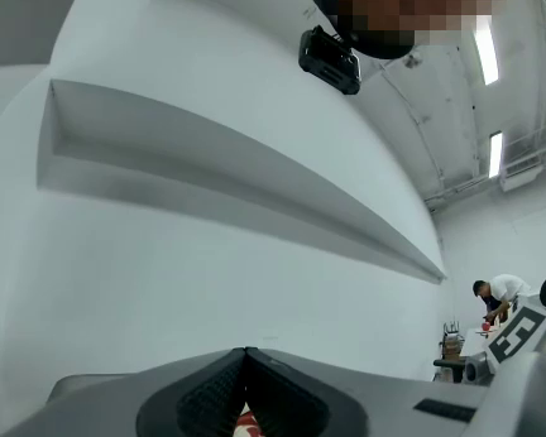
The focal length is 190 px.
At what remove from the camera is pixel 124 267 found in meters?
0.287

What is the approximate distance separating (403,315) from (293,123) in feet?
4.548

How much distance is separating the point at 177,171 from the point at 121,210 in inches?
6.84

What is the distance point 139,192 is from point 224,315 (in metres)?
0.339

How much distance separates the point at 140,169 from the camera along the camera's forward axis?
1.273 feet

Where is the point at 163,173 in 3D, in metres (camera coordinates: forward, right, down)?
(0.423, -0.260, -0.119)

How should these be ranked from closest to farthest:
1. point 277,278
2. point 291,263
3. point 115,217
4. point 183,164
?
1. point 115,217
2. point 183,164
3. point 277,278
4. point 291,263

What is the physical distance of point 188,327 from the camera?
12.40 inches

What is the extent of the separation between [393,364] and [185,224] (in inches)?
51.51

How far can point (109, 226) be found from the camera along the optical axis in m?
0.297

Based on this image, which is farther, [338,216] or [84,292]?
[338,216]

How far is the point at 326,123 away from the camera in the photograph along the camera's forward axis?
834 mm

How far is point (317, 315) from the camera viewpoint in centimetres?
56.7

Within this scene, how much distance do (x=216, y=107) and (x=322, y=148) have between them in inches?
15.47

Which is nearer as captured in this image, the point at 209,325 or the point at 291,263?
the point at 209,325

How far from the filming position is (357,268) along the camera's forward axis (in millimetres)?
844

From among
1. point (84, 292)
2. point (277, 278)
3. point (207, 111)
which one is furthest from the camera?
point (277, 278)

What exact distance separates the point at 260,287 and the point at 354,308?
1.609 feet

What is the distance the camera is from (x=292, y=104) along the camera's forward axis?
2.212 ft

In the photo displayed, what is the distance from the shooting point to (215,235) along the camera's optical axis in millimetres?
447

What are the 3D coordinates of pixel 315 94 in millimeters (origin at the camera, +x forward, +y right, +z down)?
(955, 232, -652)

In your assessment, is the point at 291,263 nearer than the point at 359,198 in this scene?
Yes

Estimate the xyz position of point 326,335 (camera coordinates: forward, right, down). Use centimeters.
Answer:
(55.9, 19.3, 37.9)
